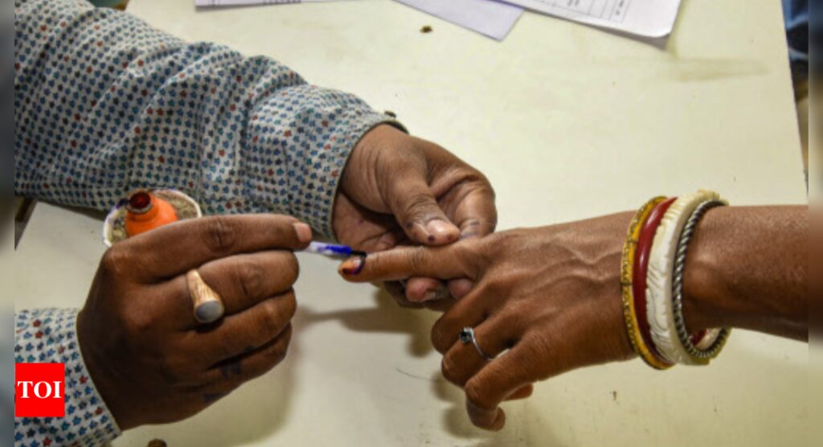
- Let me know the depth of the twisted metal bangle near (680, 287). Tell me briefly.
- 35.5 cm, roughly.
- Let me know the depth of the white bangle near (664, 280). Tell me briefly.
- 35.4 cm, roughly.
- Let me know the depth of the gold bangle near (627, 285). Tell me briefly.
- 36.5 cm, roughly.
- Let me know the depth of the spot at pixel (239, 350). Tell me briefly.
- 39.0 cm, roughly.
- Let me know the depth of the red bangle near (643, 269). Tell me briefly.
- 36.3 cm, roughly.
- Let me know the depth of the spot at pixel (355, 120). Tell me briefly.
- 48.4 cm, roughly.
